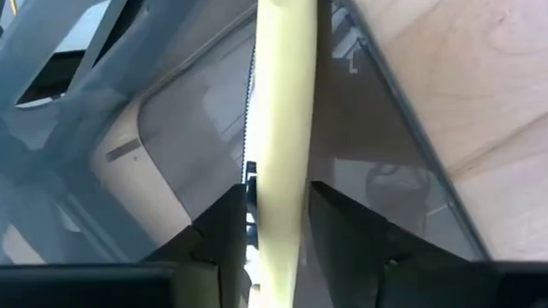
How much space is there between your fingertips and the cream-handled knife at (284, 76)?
approx. 40mm
